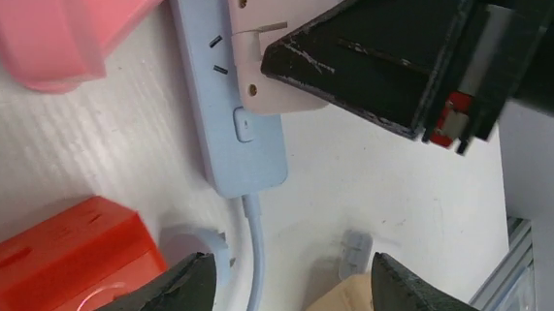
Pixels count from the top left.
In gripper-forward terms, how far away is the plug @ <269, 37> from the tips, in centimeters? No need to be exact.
12 centimeters
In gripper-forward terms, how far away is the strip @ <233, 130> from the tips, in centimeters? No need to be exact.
11 centimeters
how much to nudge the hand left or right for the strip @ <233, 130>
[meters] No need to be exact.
0.04 meters to the left
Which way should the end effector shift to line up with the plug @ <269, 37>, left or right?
left
